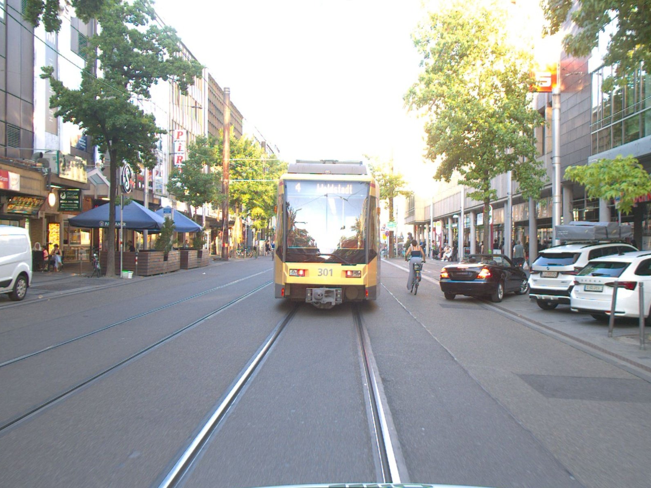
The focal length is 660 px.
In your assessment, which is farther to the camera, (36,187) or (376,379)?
(36,187)

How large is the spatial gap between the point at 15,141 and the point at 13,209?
281 centimetres

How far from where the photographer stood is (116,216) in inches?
1200

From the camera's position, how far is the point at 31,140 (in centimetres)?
2900

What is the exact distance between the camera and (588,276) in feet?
44.3

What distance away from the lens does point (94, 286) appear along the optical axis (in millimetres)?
22964

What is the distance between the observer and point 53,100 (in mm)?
31401

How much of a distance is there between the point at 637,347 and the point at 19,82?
2627 cm

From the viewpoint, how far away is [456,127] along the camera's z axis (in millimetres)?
23980

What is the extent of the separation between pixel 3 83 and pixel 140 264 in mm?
8785

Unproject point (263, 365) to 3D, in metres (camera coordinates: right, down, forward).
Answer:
(-0.78, 1.46, 8.34)

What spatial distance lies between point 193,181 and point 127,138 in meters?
14.7

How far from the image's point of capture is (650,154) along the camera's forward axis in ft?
63.9

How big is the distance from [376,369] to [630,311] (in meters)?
7.11

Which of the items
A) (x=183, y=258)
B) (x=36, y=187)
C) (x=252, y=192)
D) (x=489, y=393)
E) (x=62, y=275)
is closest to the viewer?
(x=489, y=393)

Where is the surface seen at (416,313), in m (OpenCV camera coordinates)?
(2.07, 1.52, 14.93)

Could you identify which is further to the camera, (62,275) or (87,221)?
(87,221)

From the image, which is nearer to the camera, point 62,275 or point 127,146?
point 62,275

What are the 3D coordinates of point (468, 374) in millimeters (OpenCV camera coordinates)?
(1749, 1517, 7981)

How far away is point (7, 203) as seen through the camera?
26.5 meters

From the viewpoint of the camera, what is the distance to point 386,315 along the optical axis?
14224 millimetres

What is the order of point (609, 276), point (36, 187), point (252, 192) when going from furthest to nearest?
point (252, 192)
point (36, 187)
point (609, 276)

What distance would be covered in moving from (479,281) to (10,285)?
12.4m
